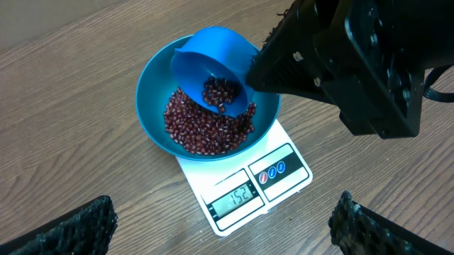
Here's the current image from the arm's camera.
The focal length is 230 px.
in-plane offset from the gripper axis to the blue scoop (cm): left: 0.8, up: 4.4
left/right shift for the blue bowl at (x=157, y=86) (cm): left: 9.2
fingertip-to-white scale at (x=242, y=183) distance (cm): 21.7
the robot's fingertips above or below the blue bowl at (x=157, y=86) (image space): below
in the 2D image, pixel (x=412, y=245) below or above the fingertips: below
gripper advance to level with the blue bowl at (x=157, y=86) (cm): 22.2
